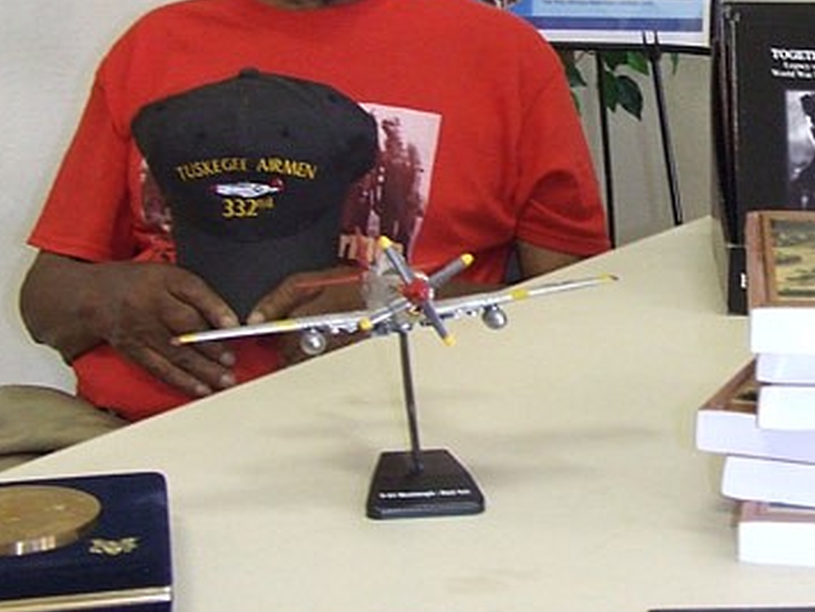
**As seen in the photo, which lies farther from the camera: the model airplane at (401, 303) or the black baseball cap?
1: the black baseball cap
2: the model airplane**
1

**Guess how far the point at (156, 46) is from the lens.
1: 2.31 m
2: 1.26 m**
1

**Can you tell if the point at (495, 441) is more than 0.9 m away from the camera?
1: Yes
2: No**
1

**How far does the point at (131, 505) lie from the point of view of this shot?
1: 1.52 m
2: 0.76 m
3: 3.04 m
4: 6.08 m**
1

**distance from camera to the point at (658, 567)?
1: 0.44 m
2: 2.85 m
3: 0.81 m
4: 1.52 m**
4

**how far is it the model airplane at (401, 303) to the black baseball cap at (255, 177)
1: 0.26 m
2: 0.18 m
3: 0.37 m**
3

